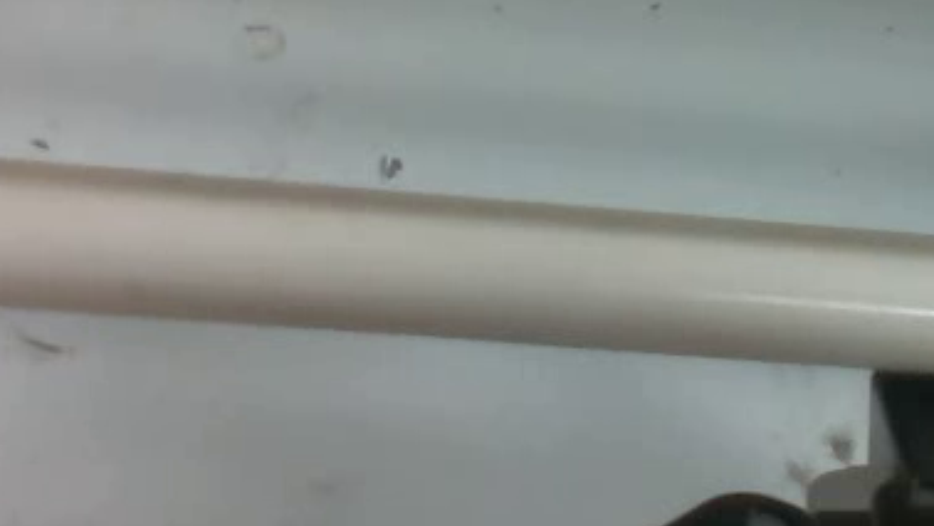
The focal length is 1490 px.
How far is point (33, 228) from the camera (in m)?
0.179
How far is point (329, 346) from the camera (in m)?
0.314
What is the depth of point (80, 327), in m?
0.310
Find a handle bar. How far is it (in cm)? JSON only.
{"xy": [685, 282], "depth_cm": 18.5}
